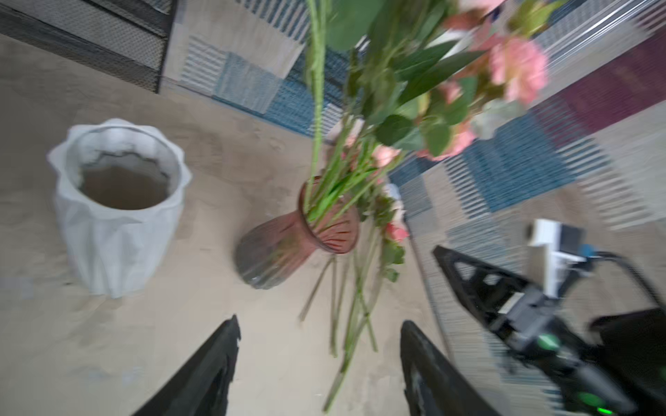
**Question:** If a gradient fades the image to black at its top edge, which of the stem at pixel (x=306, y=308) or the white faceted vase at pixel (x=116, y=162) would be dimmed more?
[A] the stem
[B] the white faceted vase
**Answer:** B

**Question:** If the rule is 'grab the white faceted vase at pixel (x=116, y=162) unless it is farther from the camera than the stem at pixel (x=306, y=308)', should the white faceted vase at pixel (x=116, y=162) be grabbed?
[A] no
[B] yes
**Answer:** B

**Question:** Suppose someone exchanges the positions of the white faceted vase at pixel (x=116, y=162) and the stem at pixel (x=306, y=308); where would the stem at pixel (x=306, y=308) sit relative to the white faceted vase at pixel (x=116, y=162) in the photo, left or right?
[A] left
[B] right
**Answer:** A

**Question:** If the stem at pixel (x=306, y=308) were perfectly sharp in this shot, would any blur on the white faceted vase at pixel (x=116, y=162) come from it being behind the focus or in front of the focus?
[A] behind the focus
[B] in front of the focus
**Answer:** B

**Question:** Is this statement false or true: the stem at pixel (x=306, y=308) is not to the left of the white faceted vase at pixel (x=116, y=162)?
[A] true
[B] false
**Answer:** A

